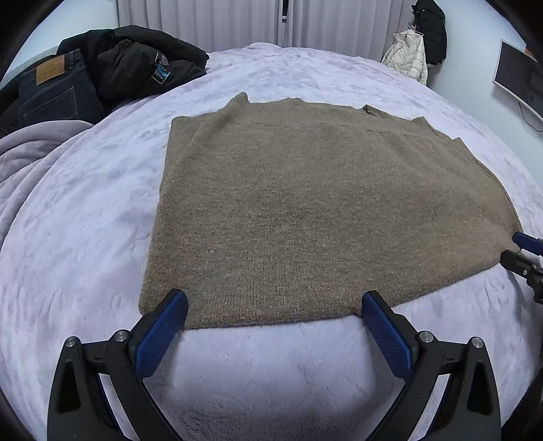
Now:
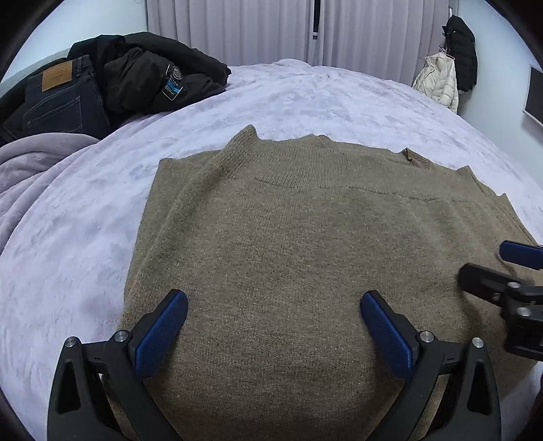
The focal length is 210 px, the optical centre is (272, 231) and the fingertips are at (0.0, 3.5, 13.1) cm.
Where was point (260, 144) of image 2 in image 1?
[250, 105]
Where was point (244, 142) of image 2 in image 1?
[240, 102]
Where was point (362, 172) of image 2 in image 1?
[329, 118]
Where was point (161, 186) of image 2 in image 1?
[178, 134]
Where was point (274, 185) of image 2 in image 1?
[265, 126]
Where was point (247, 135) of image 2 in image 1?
[241, 98]
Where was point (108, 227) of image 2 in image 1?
[132, 169]
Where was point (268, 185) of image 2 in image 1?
[262, 125]
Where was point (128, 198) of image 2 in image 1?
[146, 150]
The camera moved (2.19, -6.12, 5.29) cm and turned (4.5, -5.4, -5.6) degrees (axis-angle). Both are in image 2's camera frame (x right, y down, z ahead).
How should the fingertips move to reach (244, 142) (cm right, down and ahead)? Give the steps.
In image 1: (240, 102)
Lens distortion: too large to triangulate
Estimated depth ≈ 18.9 cm
Right of the camera ≈ -2.7 cm
Down from the camera ≈ -8.7 cm
From the fingertips = (right, down, depth) - fingertips = (-2.7, -8.7, 18.9) - (0.0, 3.5, 13.1) = (-2.7, -12.2, 5.8) cm
Would closing now pinch that exact spot? no
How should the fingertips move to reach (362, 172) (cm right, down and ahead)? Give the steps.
In image 1: (329, 118)
Lens distortion: too large to triangulate
Estimated depth ≈ 18.1 cm
Right of the camera ≈ 8.5 cm
Down from the camera ≈ -5.6 cm
From the fingertips = (right, down, depth) - fingertips = (8.5, -5.6, 18.1) - (0.0, 3.5, 13.1) = (8.5, -9.1, 5.0) cm
Would closing now pinch that exact spot? no
